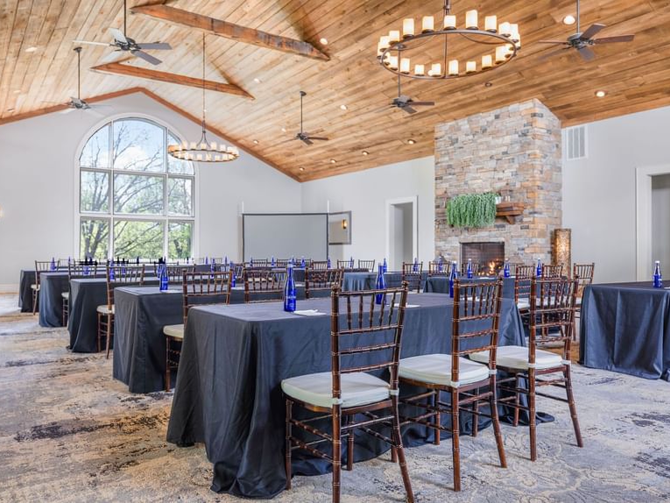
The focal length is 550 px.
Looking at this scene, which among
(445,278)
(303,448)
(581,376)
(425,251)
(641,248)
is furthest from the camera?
(425,251)

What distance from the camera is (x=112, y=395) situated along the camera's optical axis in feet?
12.8

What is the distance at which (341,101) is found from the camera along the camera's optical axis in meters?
10.6

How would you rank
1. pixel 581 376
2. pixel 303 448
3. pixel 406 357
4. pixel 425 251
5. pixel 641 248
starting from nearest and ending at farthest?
pixel 303 448 → pixel 406 357 → pixel 581 376 → pixel 641 248 → pixel 425 251

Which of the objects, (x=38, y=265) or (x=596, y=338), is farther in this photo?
(x=38, y=265)

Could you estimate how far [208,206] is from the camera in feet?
48.3

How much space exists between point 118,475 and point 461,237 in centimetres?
846

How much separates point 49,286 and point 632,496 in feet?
23.2

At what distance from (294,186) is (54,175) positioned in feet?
21.0

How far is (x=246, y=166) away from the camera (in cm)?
1530

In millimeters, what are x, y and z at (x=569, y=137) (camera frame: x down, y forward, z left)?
(-1956, 9436, -4016)

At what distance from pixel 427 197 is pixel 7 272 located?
379 inches

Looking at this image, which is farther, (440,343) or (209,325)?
(440,343)

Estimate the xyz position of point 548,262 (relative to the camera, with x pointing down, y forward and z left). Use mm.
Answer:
(184, 9281, -3598)

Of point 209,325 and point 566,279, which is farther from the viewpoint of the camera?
point 566,279

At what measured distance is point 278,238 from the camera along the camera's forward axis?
1479 centimetres

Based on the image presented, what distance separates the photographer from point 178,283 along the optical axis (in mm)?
5373

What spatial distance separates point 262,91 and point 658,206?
7.83 metres

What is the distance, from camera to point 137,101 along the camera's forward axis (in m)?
13.6

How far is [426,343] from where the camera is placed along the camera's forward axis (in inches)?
126

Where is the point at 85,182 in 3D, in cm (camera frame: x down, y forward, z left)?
(-168, 1326, 609)

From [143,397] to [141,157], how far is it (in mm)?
11200

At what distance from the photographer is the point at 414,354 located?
312 centimetres
